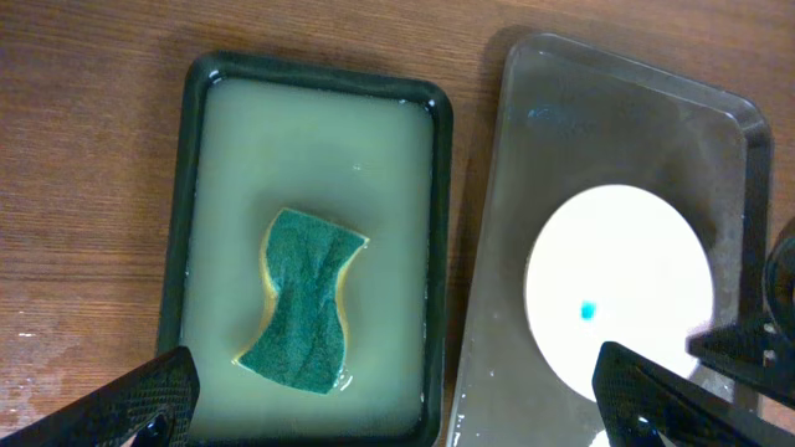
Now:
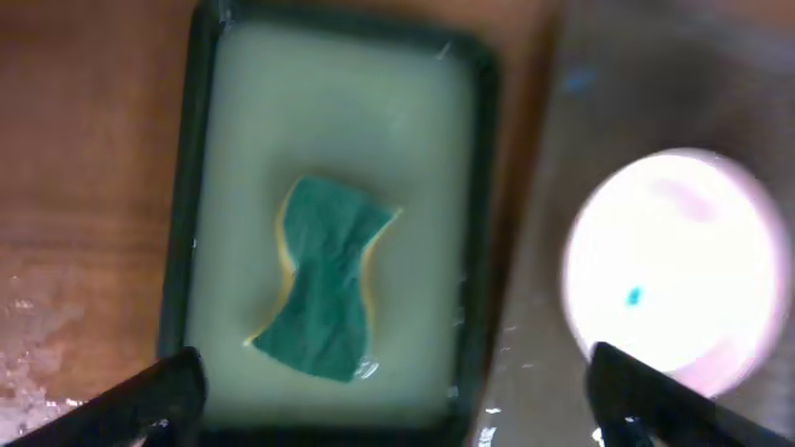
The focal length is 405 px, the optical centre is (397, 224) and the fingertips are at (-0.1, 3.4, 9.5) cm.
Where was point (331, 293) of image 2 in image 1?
[309, 313]
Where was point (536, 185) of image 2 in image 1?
[492, 212]
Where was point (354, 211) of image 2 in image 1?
[328, 240]
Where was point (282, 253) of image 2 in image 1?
[265, 279]
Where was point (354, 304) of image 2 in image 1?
[330, 322]
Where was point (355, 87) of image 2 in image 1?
[328, 130]
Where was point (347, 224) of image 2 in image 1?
[322, 251]
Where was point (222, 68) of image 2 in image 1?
[212, 116]
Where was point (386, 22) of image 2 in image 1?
[354, 74]
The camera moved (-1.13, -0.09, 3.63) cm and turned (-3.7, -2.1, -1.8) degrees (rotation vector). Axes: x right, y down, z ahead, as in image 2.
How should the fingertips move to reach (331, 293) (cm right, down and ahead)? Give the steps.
Match in image 1: (309, 313)
Lens distortion: small, but the shift is too small to rely on once the turn is undone
Depth ≈ 24.7 cm
Right of the camera = (x - centre x) * depth / focal length = (331 - 397) * 24.7 / 405 = -4.0 cm
Down from the camera = (y - centre y) * depth / focal length = (293 - 224) * 24.7 / 405 = 4.2 cm
From the fingertips = (right, down, depth) - fingertips = (-4.0, 4.2, 24.7) - (-0.1, 3.4, 9.5) = (-3.9, 0.8, 15.2) cm
Between the fingers? no
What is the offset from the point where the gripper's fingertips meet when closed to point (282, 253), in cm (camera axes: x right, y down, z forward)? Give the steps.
Match in image 1: (265, 279)
Lens distortion: small
With the camera's turn undone = (265, 279) rotated by (3.7, 2.1, 1.8) degrees = (281, 248)
Parallax in y = 248 - 253 = -5 px, too small to triangulate
Depth ≈ 24.6 cm
Right of the camera = (x - centre x) * depth / focal length = (282 - 397) * 24.6 / 405 = -7.0 cm
Down from the camera = (y - centre y) * depth / focal length = (253 - 224) * 24.6 / 405 = 1.8 cm
From the fingertips = (right, down, depth) - fingertips = (-7.0, 1.8, 24.6) - (-0.1, 3.4, 9.5) = (-6.9, -1.6, 15.1) cm
Between the fingers? no
